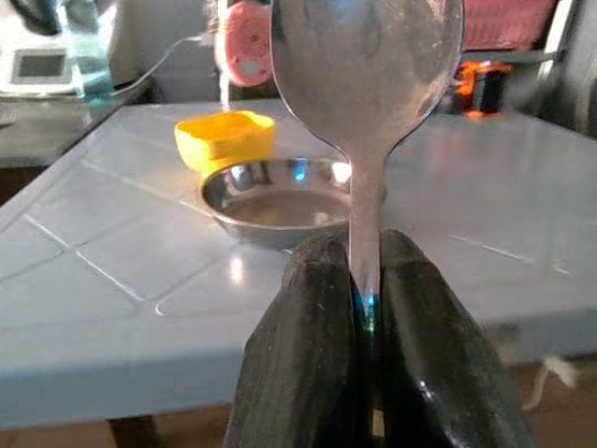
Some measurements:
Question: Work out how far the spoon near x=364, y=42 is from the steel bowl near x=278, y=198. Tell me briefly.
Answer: 30.5 cm

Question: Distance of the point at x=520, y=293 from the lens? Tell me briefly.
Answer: Roughly 29.0 cm from the viewpoint.

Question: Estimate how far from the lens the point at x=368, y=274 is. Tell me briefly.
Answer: 7.9 cm from the camera.

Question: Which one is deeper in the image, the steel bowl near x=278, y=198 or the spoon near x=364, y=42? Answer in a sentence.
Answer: The steel bowl is farther.

